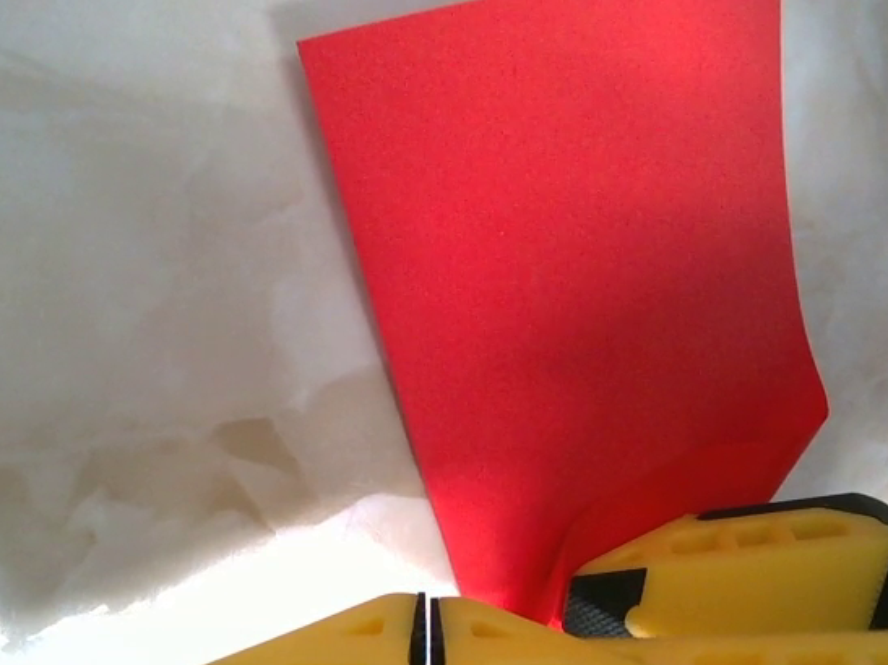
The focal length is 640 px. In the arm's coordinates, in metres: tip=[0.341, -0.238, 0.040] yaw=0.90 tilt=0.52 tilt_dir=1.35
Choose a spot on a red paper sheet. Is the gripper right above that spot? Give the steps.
Red paper sheet: pixel (559, 169)
Where the gripper would land: (363, 550)
Error right in the picture ~ 0.037 m
Error up in the picture ~ 0.068 m
Picture right, in the arm's axes = (cos(yaw), sin(yaw)) = (cos(0.90), sin(0.90)) = (0.622, 0.783)
Picture up, in the arm's axes = (-sin(yaw), cos(yaw)) = (-0.783, 0.622)
Move = error right * picture right + error up * picture up = 0.037 * (0.622, 0.783) + 0.068 * (-0.783, 0.622) = (-0.030, 0.071) m
Target = tip + move = (0.341, -0.238) + (-0.030, 0.071) = (0.311, -0.167) m
Length of the move = sqrt((-0.030)**2 + 0.071**2) = 0.077 m
Lined up (within 0.02 m)? 0.077 >= 0.02, so no
